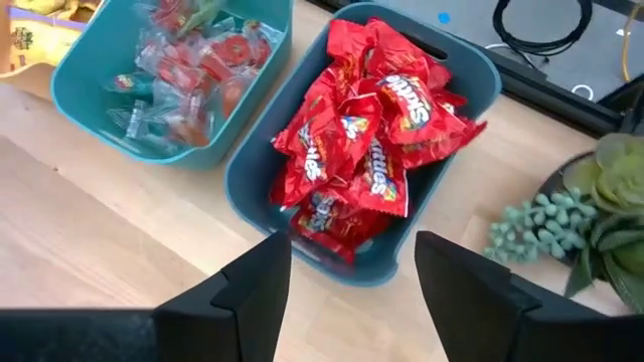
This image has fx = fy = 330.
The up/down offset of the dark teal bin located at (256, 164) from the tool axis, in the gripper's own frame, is 22 millimetres down.
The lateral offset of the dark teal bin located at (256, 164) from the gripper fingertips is 64 millimetres left.
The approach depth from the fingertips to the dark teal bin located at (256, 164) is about 155 millimetres.
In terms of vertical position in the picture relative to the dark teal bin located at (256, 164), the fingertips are further down.
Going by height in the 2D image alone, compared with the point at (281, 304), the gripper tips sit higher.
